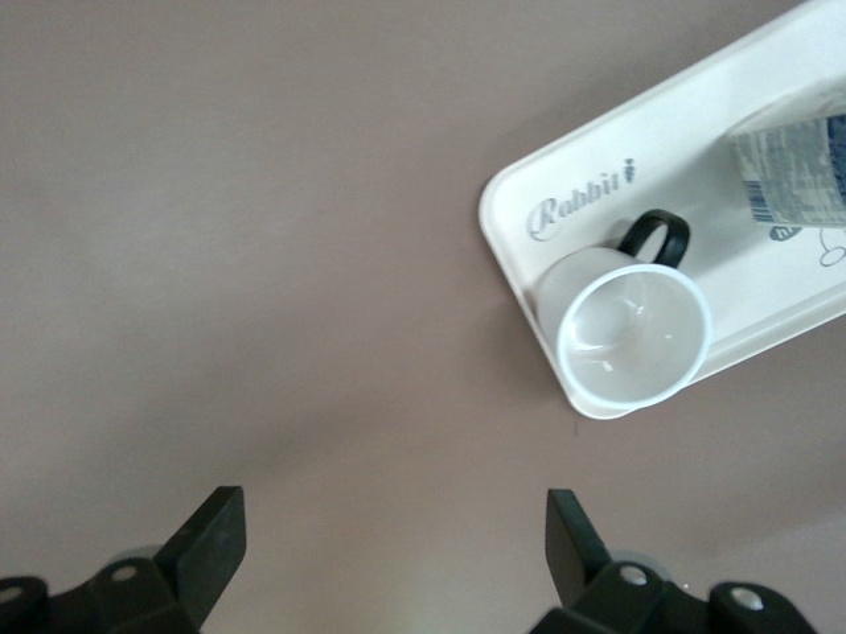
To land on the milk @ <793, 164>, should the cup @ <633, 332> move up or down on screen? Up
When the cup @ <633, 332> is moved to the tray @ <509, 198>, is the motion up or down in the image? Up
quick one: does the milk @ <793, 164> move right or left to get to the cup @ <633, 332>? Left
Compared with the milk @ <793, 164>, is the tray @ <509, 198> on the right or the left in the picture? Left
